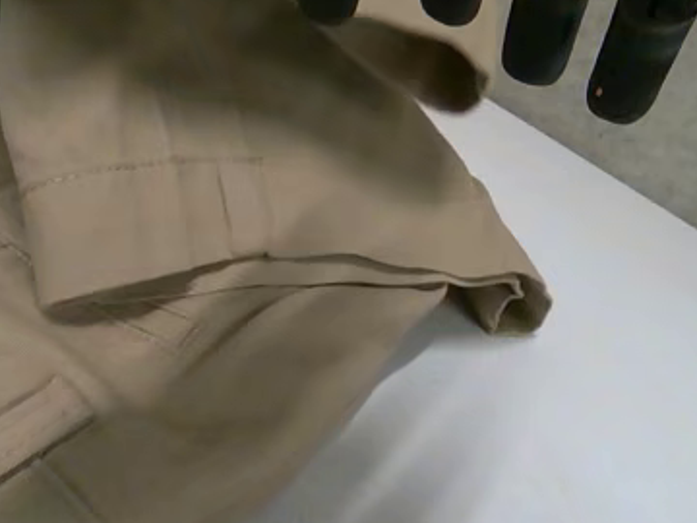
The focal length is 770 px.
<question>how far between the surface at (446, 434) and the surface at (597, 508)</question>
<answer>My estimate is 9.1 centimetres.</answer>
<question>Need depth of the surface at (483, 305) from the camera.</question>
<answer>49.5 centimetres from the camera.</answer>
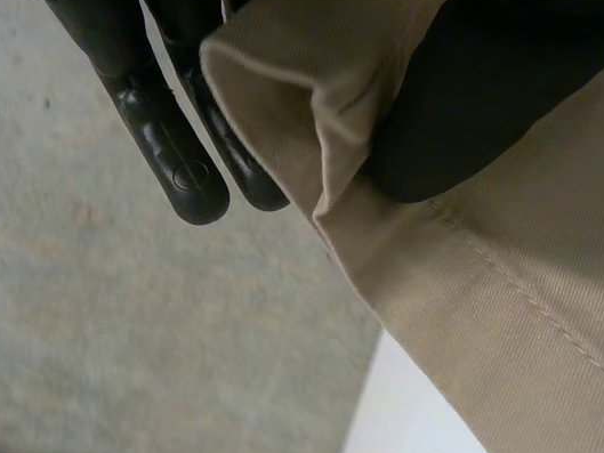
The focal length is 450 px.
<question>how far between the surface at (49, 284) and the surface at (105, 307)</question>
<answer>My estimate is 7.3 centimetres.</answer>
<question>Need depth of the surface at (122, 347) from the camera.</question>
<answer>57.5 centimetres from the camera.</answer>
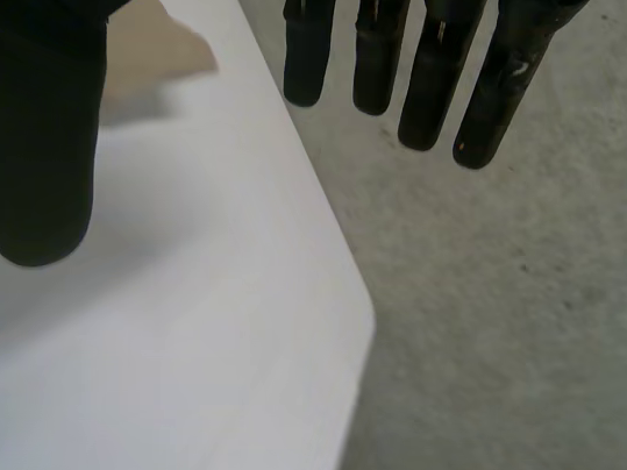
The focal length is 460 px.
<question>how far between the surface at (273, 140) and the surface at (16, 353)</question>
<answer>My estimate is 40.2 centimetres.</answer>
<question>Need depth of the surface at (273, 140) from the camera.</question>
<answer>55.4 centimetres from the camera.</answer>
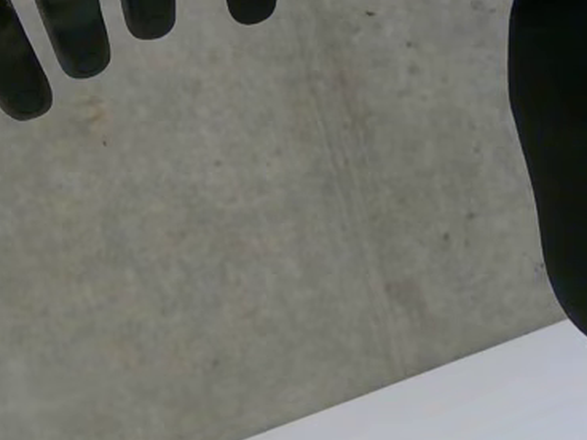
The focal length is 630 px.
<question>how far between the surface at (471, 297) and the surface at (125, 290)</question>
<answer>My estimate is 41.3 centimetres.</answer>
<question>Need depth of the surface at (230, 394) from the camera.</question>
<answer>71.8 centimetres from the camera.</answer>
